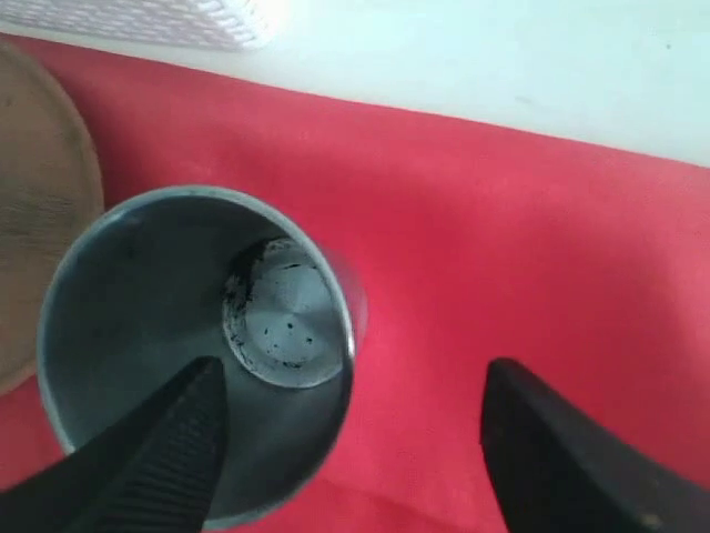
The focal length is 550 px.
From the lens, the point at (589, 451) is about 8.0 centimetres away.
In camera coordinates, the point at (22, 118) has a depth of 21.2 centimetres.
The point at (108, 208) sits 20.6 centimetres from the camera.
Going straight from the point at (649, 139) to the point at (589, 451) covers 13.5 centimetres.
